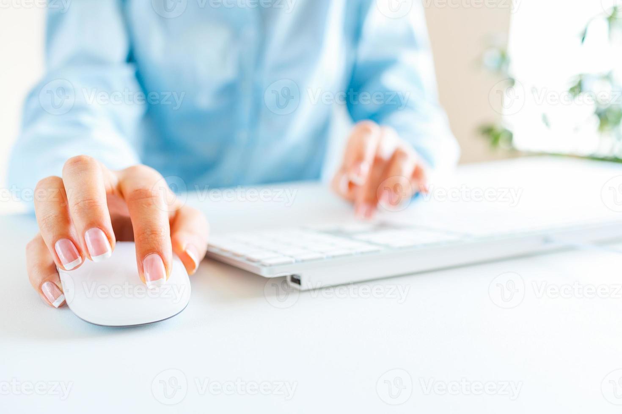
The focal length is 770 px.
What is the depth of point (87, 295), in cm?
34.9
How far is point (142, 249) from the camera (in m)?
0.363
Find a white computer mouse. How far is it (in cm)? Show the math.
Position in the image: (123, 290)
Opposite edges: (63, 288), (189, 294)
Size in the image = √((189 - 63)² + (294 - 288)²) = 126 px
Physical size ≈ 5.8 cm
Distance from the camera = focal length · physical size / size in the image = 770 · 5.8 / 126 = 35.4 cm
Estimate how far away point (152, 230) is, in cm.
37.2
